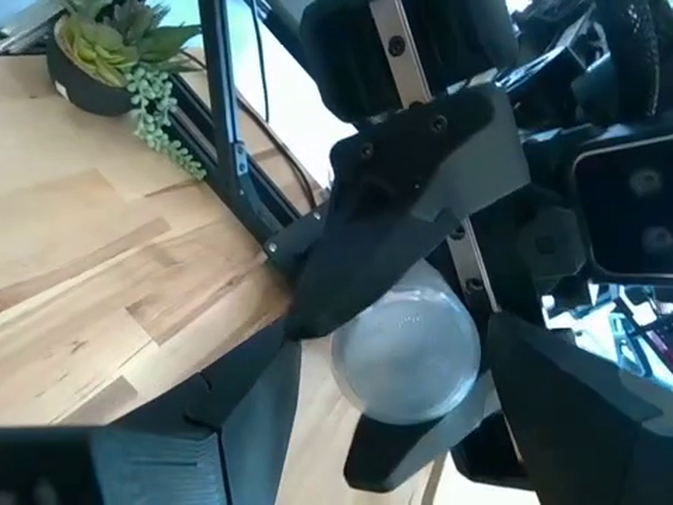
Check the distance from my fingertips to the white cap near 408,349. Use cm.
Approximately 0.5 cm.
